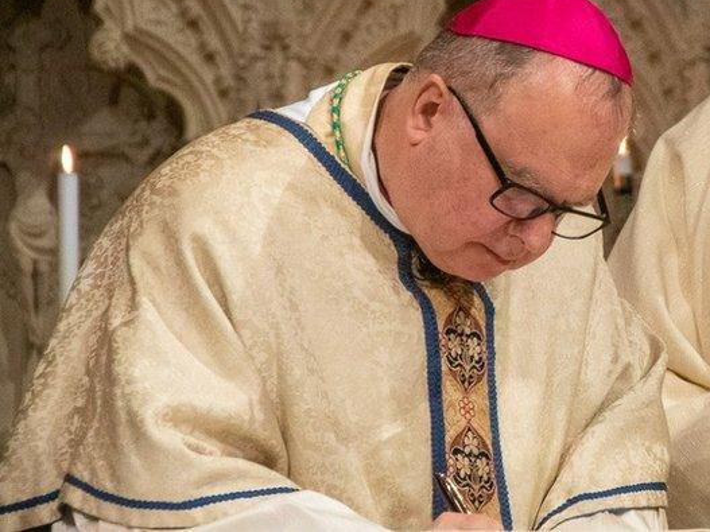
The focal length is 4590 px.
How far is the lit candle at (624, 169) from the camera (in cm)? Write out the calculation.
Opposite edges: (625, 138), (622, 192)
Actual size ≈ 14.4 cm
Size in pixels = √((625 − 622)² + (192 − 138)²) = 54 px
Distance from the camera = focal length × actual size / size in pixels = 4590 × 14.4 / 54 = 1224.0 cm
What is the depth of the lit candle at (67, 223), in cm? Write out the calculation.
Opposite edges: (64, 144), (64, 301)
Actual size ≈ 28.1 cm
Size in pixels = 301 − 144 = 157 px
Distance from the camera = focal length × actual size / size in pixels = 4590 × 28.1 / 157 = 821.5 cm
